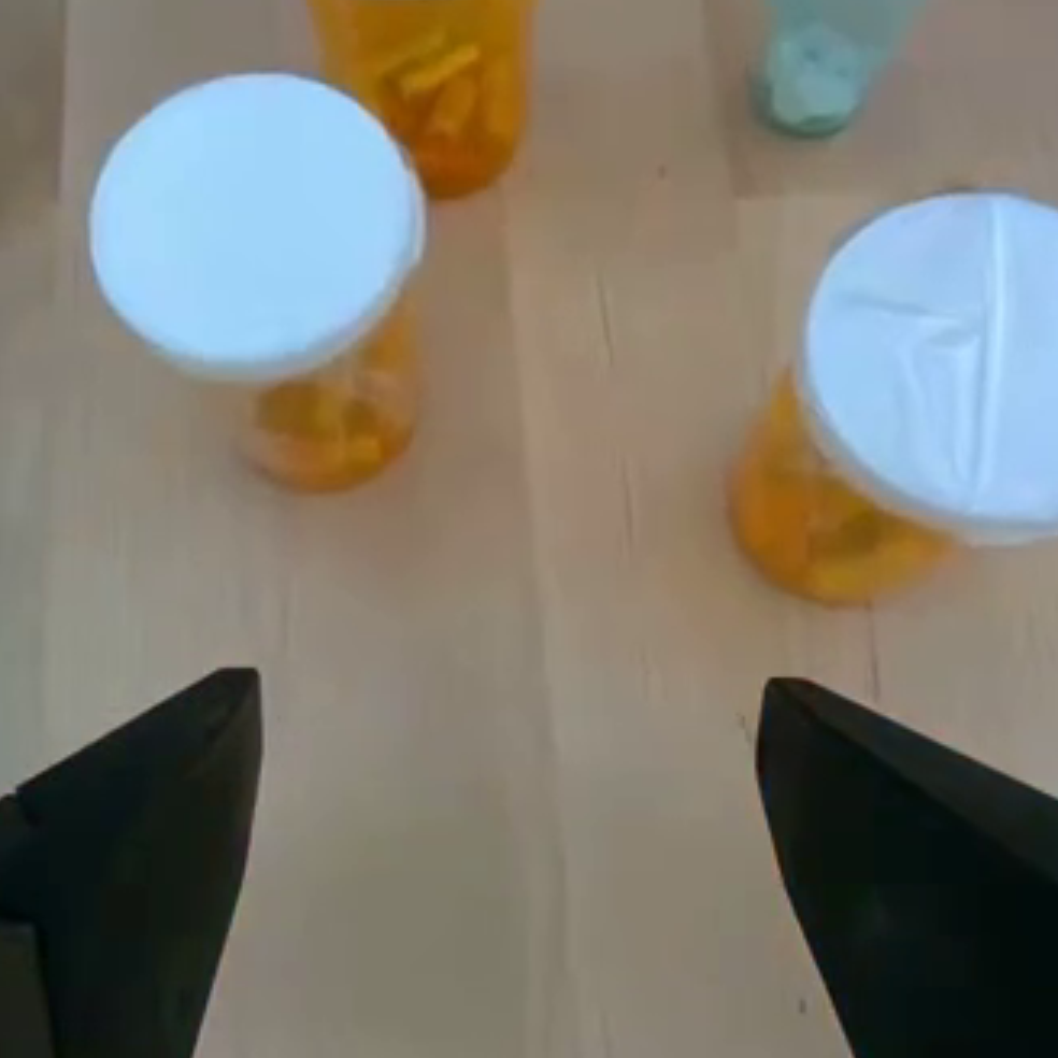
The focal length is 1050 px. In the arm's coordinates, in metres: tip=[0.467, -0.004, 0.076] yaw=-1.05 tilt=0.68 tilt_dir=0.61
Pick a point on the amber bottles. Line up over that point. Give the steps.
Amber bottles: at (256, 266)
Where the gripper would land: (509, 800)
Gap right in the picture: about -0.033 m
Gap up in the picture: about 0.066 m
Picture right, in the arm's axes = (cos(yaw), sin(yaw)) = (cos(-1.05), sin(-1.05)) = (0.498, -0.867)
Picture up, in the arm's axes = (-sin(yaw), cos(yaw)) = (0.867, 0.498)
Move = gap right * picture right + gap up * picture up = -0.033 * (0.498, -0.867) + 0.066 * (0.867, 0.498) = (0.041, 0.061) m
Goal = tip + move = (0.467, -0.004) + (0.041, 0.061) = (0.508, 0.057) m
Length of the move = sqrt(0.041^2 + 0.061^2) = 0.073 m
Lined up already (within 0.02 m)? 0.073 >= 0.02, so no
